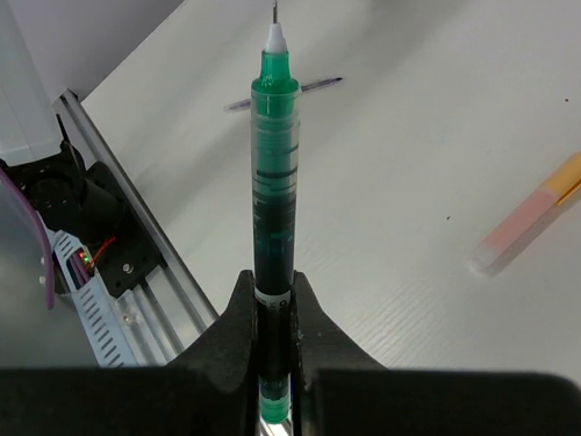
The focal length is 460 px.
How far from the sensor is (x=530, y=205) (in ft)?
1.109

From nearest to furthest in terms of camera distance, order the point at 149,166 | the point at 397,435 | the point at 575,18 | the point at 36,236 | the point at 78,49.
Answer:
the point at 397,435 < the point at 575,18 < the point at 149,166 < the point at 36,236 < the point at 78,49

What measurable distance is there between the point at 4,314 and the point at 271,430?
40.2 centimetres

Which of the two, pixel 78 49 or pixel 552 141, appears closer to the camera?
pixel 552 141

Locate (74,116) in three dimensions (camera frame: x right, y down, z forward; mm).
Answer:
(-327, -153, 680)

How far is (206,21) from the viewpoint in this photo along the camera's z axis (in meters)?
0.638

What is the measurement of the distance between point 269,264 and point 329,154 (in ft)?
1.163

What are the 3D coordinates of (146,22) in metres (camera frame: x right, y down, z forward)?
(-0.235, -0.319, 0.735)

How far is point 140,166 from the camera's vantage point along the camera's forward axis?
22.36 inches

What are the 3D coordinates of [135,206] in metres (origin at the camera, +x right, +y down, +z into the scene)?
(-0.185, -0.014, 0.537)

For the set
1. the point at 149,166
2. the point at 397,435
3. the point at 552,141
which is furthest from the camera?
the point at 149,166

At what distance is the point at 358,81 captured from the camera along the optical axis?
47.5 centimetres

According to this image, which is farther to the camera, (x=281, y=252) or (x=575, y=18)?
(x=575, y=18)

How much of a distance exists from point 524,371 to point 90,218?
16.70 inches

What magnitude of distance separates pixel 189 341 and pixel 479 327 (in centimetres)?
25.7

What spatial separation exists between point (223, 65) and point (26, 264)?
36.6cm

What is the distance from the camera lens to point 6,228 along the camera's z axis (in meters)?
0.638

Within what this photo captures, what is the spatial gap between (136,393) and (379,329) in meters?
0.345

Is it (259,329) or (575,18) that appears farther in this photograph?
(575,18)

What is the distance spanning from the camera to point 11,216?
0.646 m

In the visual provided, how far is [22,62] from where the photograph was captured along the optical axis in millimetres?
356

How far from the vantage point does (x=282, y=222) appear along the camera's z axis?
102mm

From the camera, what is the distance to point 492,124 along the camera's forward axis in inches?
15.44
